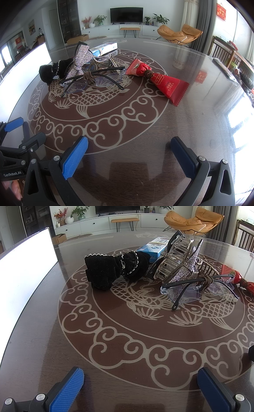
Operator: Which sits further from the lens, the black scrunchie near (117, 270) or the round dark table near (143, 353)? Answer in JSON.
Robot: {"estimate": "black scrunchie"}
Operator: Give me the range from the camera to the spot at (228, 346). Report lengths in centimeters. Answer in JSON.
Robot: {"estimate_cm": 11.4}
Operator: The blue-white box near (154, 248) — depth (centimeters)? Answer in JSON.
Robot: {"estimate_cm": 23.6}
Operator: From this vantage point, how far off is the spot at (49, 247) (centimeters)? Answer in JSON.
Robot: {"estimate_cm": 26.5}
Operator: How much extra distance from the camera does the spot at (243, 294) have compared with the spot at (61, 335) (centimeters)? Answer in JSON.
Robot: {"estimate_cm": 3.4}
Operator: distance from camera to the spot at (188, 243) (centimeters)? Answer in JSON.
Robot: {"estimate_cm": 15.5}
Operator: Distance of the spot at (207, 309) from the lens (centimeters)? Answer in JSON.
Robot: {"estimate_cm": 15.4}
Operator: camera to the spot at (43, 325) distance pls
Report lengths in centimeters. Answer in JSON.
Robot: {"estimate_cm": 15.7}
